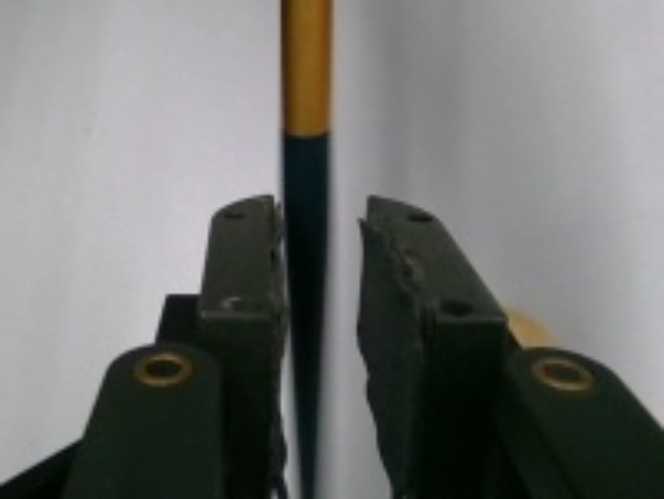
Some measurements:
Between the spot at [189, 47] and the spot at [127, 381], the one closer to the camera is the spot at [127, 381].
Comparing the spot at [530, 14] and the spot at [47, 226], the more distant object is the spot at [530, 14].
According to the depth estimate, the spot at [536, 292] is 21.8 centimeters from the camera.
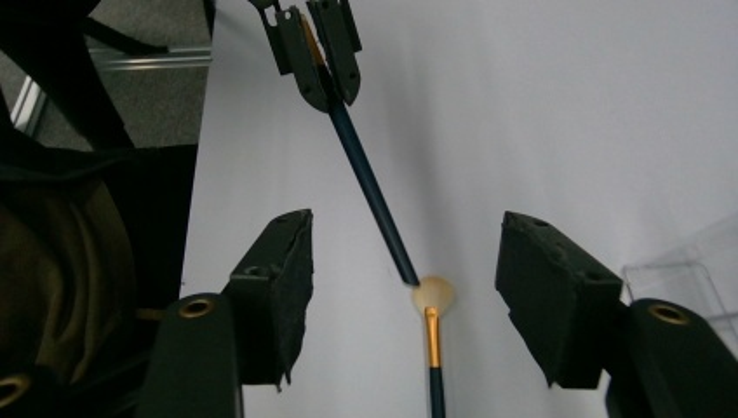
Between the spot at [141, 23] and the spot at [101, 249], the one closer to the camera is the spot at [101, 249].
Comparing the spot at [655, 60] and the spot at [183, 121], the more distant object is the spot at [183, 121].
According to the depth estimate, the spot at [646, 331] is 6.1 centimeters from the camera.
